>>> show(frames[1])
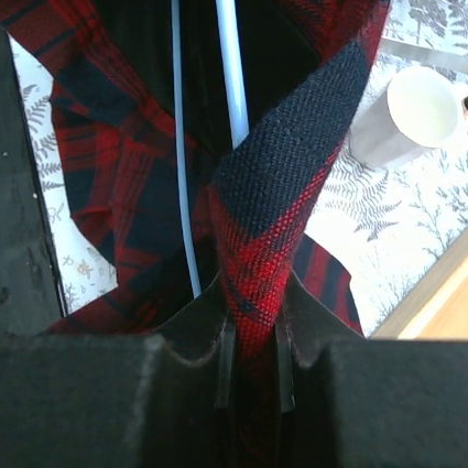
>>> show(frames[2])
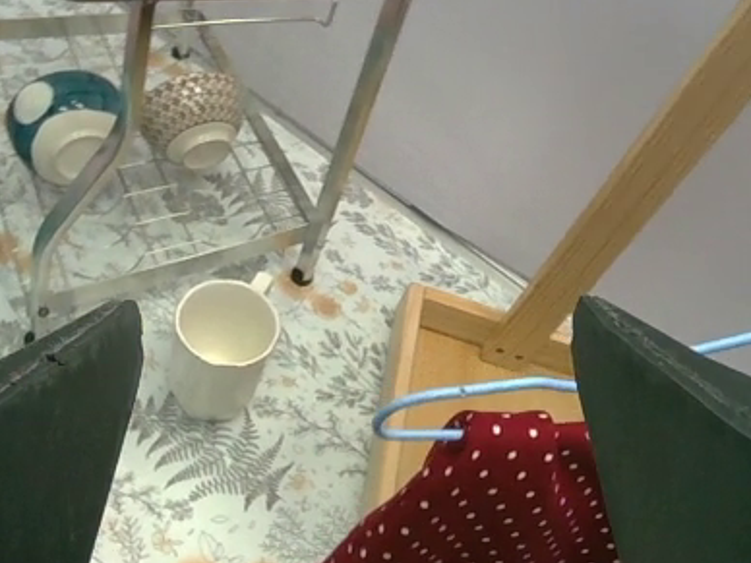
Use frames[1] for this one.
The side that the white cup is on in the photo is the right.
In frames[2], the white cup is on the left.
